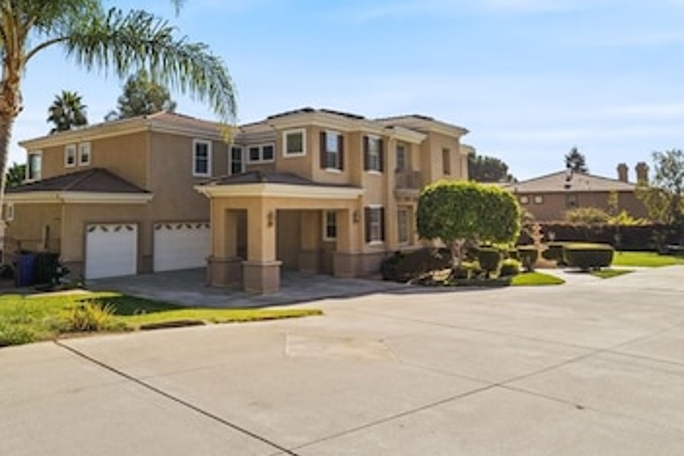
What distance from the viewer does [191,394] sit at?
267 inches

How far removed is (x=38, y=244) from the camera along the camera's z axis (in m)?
22.3

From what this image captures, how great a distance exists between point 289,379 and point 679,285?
63.9ft

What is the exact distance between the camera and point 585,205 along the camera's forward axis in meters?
53.7

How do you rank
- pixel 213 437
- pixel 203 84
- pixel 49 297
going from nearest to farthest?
pixel 213 437
pixel 203 84
pixel 49 297

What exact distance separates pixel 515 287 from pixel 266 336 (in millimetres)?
13589

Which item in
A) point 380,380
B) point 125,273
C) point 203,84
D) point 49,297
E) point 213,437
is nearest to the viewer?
point 213,437

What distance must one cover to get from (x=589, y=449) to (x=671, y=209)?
43.7 m

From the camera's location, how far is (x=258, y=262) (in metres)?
18.9

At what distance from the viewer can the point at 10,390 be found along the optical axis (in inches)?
249

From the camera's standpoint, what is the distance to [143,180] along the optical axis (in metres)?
22.5

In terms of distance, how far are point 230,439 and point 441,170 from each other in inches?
1000

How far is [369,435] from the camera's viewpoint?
234 inches

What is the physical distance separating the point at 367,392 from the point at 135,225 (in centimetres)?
1701

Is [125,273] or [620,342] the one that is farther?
[125,273]

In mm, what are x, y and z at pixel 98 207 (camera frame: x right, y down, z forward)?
(-9249, -747, 20654)

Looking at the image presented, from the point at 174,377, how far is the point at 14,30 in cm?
756

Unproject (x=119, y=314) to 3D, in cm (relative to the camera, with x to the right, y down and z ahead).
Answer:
(-532, 207, 1329)

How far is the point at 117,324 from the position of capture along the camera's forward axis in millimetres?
10767

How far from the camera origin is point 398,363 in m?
9.09

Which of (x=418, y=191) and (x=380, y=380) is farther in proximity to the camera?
(x=418, y=191)

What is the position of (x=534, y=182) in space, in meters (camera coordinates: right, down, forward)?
(17.85, -4.63, 58.51)

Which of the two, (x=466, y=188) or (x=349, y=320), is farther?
(x=466, y=188)
